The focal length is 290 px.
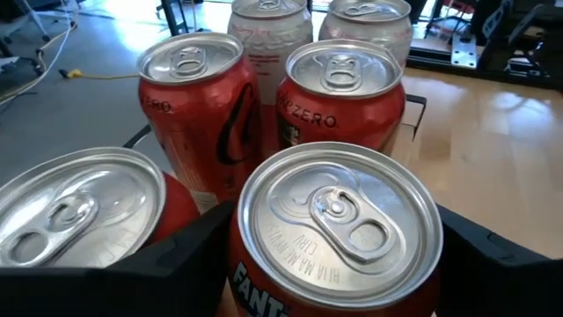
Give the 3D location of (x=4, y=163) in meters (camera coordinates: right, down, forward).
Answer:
(-1.724, 0.010, 1.741)

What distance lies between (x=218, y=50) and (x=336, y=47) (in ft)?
0.200

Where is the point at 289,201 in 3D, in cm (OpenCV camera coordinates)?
(0.2, 1.1, 8.0)

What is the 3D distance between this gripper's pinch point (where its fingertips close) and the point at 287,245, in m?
0.040

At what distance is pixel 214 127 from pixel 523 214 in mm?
442

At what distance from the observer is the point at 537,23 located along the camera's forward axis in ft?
1.100

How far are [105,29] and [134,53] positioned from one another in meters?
0.859

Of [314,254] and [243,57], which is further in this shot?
[243,57]

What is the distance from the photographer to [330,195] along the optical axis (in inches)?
3.18

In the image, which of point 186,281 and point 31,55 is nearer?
point 186,281

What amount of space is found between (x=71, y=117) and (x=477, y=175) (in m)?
2.486

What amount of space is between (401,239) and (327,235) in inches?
0.75

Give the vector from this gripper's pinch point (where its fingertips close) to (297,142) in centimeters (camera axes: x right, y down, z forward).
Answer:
(-0.4, -2.8, 2.6)

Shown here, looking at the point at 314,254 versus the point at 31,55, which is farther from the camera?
the point at 31,55

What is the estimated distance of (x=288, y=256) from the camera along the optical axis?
6.9 centimetres

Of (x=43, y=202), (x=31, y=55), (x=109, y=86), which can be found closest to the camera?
(x=43, y=202)

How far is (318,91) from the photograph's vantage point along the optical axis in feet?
0.388

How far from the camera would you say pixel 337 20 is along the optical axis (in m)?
0.185

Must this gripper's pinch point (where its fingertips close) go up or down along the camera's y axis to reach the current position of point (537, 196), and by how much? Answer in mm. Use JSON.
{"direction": "down", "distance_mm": 31}

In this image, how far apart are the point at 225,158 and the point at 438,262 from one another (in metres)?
0.116

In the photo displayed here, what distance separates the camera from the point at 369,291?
0.063 m

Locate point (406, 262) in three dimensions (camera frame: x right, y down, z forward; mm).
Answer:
(30, 24, 68)

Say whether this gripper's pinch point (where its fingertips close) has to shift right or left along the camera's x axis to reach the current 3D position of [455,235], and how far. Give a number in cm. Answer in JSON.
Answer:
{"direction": "right", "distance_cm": 3.4}

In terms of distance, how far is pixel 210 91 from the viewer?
0.135 m

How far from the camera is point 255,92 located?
0.155 metres

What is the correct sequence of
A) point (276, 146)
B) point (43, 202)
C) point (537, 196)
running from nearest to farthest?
point (43, 202) → point (276, 146) → point (537, 196)

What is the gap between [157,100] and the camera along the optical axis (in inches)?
5.34
